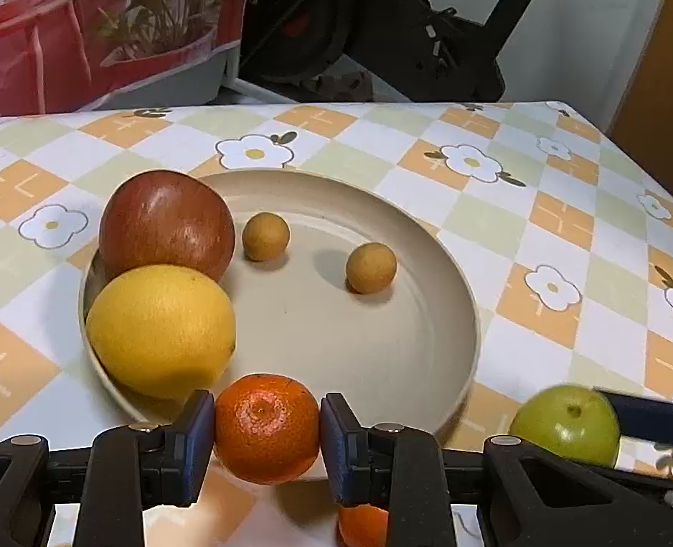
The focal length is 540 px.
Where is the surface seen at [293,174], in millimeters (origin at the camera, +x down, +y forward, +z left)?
(-60, 321, 25)

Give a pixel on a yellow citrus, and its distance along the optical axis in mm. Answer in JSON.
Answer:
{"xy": [160, 331], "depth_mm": 196}

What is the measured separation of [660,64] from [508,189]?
540 millimetres

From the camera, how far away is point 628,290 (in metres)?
0.35

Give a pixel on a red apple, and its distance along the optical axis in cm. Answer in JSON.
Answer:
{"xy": [166, 222], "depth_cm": 22.8}

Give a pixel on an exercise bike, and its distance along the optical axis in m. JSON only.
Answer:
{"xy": [418, 6], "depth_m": 0.960}

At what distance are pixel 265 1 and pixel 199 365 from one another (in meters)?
1.27

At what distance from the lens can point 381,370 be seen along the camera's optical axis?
0.26 metres

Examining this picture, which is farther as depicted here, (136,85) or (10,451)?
(136,85)

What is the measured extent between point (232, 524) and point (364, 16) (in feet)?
4.07

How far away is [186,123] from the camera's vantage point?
1.313ft

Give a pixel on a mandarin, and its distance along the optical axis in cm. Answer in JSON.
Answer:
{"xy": [267, 426], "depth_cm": 14.5}

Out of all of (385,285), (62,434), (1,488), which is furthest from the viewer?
(385,285)

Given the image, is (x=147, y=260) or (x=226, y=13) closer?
(x=147, y=260)

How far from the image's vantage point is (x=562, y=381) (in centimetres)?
28.2

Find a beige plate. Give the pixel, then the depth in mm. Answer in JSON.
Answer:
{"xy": [447, 294], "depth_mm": 286}

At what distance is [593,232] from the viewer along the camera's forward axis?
1.300ft

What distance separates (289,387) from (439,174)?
0.29 meters

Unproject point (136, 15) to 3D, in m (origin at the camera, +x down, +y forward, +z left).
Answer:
(-0.505, 0.904, 0.373)

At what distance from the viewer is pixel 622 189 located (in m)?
0.47

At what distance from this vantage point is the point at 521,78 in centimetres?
135.6

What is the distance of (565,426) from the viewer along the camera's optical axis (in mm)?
175
